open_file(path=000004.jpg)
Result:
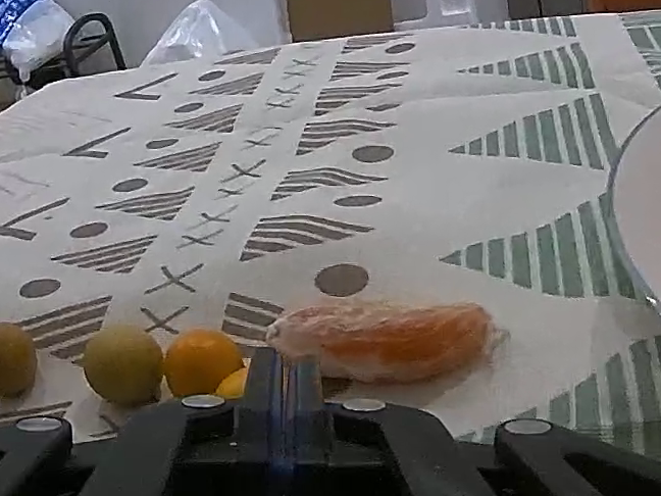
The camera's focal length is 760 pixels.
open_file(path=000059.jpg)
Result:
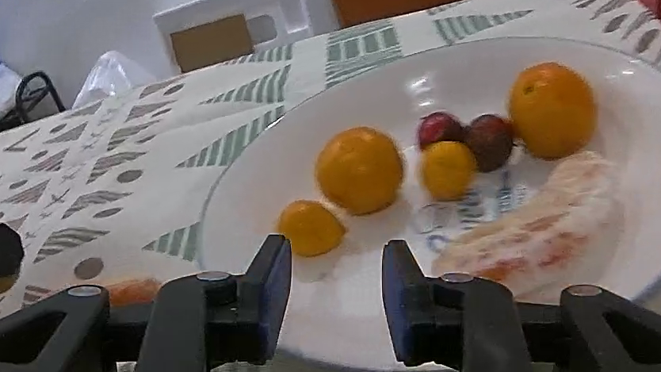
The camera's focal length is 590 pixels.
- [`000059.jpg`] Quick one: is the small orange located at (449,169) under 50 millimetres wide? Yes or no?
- yes
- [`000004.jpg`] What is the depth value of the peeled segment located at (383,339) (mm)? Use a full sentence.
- The distance between the lens and the peeled segment located at (383,339) is 216 millimetres.
